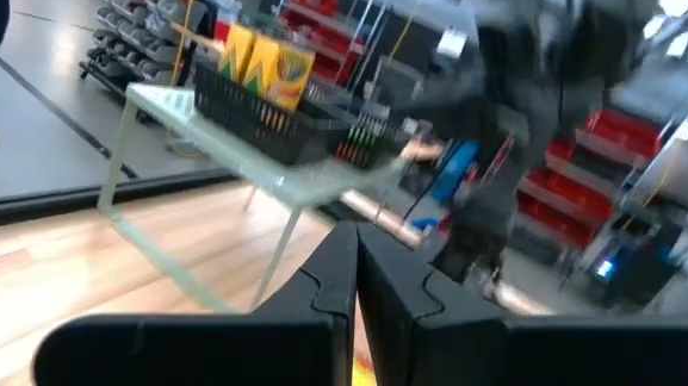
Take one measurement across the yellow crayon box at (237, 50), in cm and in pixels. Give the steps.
Actual size ≈ 4.9 cm
Edge pixels: (229, 76), (245, 27)
Apparent size = √((245 - 229)² + (76 - 27)²) = 52 px
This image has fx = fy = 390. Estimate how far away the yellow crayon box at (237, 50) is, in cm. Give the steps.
Depth = focal length · actual size / apparent size = 390 · 4.9 / 52 = 36.8 cm
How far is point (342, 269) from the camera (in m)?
0.075
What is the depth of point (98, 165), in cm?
204.9
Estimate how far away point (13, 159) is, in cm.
179.5
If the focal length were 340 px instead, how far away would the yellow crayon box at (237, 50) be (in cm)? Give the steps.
Depth = focal length · actual size / apparent size = 340 · 4.9 / 52 = 32.0 cm
